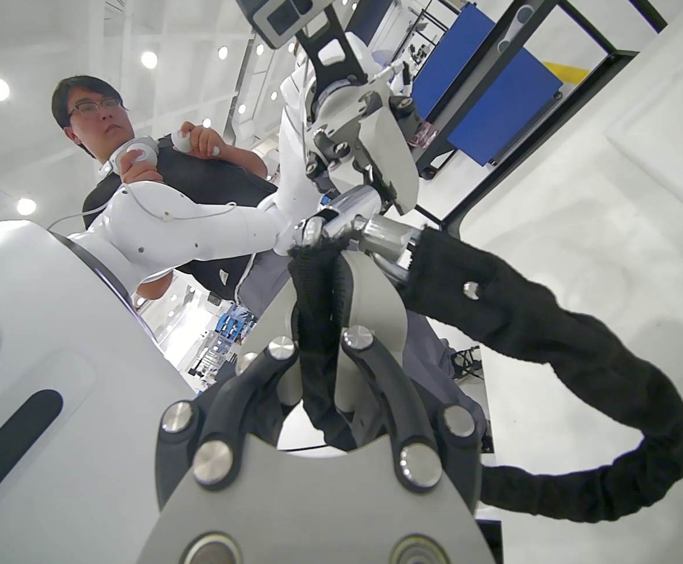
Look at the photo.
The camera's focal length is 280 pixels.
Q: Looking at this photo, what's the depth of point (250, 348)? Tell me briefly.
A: From where the picture was taken, point (250, 348) is about 3.5 inches away.
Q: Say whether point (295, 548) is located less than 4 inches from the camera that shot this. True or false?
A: true
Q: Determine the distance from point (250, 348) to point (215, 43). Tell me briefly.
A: A straight line from point (250, 348) to point (215, 43) would be 224.7 inches long.
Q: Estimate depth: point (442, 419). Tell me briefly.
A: Point (442, 419) sits 2.8 inches from the camera.
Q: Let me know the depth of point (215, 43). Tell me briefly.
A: Point (215, 43) has a depth from the camera of 155.0 inches.
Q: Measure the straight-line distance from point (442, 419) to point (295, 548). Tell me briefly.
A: The real-world distance between point (442, 419) and point (295, 548) is approximately 1.7 inches.
